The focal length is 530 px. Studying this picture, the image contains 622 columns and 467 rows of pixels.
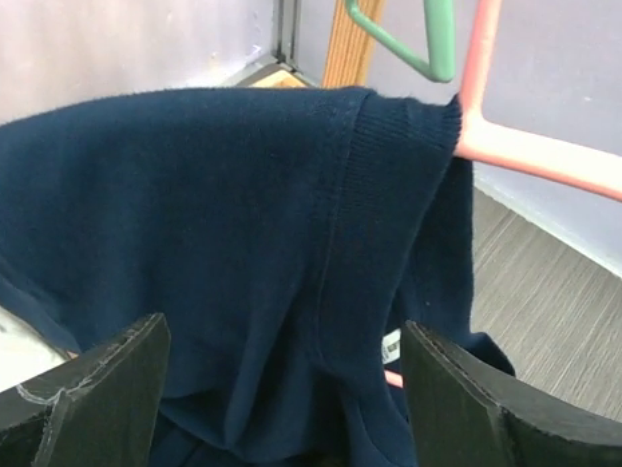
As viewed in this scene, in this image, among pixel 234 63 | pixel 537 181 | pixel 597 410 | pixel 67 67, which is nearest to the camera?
pixel 597 410

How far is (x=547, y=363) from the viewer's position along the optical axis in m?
0.53

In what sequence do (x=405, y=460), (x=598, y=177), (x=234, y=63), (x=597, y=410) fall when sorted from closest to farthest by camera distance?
(x=598, y=177) → (x=405, y=460) → (x=597, y=410) → (x=234, y=63)

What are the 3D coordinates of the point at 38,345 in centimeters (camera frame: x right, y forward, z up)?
(-16.7, 30.9, -6.9)

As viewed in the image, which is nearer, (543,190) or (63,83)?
(63,83)

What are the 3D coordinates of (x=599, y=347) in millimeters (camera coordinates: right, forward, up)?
(303, 551, -120)

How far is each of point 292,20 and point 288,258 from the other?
2.337 ft

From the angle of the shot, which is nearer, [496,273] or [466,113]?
[466,113]

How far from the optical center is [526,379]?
0.52 meters

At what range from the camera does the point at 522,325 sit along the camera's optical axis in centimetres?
55.8

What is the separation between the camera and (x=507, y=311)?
1.863 feet

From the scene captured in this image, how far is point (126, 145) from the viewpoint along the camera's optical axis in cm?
14.8

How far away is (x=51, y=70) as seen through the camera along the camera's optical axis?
0.55 meters

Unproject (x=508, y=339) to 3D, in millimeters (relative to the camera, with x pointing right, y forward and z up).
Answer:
(206, 547, -111)

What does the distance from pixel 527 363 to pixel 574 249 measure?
0.17 metres

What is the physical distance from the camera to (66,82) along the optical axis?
569 millimetres

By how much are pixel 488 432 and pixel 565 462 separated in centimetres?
2.3

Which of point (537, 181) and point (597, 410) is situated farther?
point (537, 181)

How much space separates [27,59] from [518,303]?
569 mm

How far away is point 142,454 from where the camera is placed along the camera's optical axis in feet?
0.40

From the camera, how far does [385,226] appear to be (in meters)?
0.13

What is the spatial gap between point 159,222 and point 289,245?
44 mm

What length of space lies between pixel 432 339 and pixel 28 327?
27.4cm
